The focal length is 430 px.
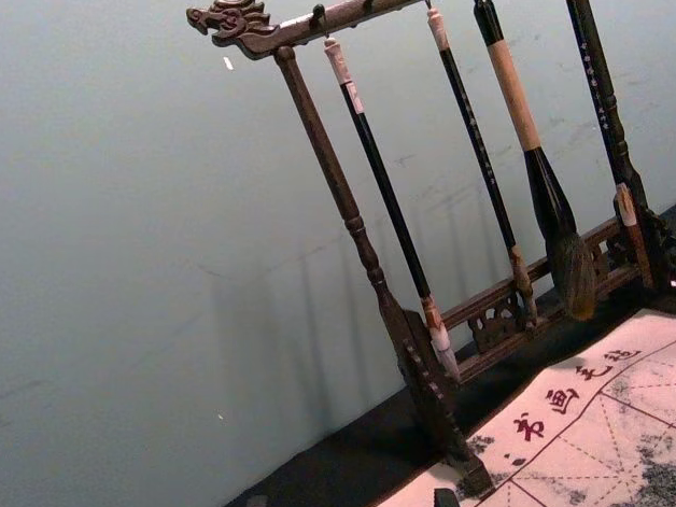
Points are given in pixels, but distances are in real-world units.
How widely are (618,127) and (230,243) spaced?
12.20 inches

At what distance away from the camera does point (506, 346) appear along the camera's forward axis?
0.277 meters

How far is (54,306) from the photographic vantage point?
1.095 ft

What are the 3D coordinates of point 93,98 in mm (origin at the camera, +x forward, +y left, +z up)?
(319, 186, 118)

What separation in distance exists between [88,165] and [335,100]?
0.208 metres

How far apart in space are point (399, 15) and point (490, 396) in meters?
0.329

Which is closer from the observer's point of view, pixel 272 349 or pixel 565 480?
pixel 565 480

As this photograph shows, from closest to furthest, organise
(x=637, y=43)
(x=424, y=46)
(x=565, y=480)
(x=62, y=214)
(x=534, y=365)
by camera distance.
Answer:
(x=565, y=480) < (x=534, y=365) < (x=62, y=214) < (x=424, y=46) < (x=637, y=43)

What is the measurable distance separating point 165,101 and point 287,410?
292mm

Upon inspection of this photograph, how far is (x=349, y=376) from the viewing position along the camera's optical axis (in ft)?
1.357

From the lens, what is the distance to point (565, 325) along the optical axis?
29.8 cm

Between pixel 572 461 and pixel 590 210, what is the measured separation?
35.5cm

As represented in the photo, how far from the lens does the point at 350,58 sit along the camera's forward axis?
1.220ft

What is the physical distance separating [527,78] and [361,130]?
276 mm

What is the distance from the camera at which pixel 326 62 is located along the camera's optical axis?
0.366 metres

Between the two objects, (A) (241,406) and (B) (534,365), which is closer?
(B) (534,365)

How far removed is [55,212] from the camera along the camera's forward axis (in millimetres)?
323

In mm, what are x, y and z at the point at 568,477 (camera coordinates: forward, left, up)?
(205, -112, -109)

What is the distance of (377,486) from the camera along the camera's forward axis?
0.256 metres

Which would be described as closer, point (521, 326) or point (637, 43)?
point (521, 326)

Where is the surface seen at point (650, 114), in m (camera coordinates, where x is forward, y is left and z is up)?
(0.492, -0.371, 0.165)

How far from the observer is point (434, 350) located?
26.8 cm

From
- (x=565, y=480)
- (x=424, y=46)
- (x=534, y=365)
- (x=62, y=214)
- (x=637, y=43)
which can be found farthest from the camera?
(x=637, y=43)
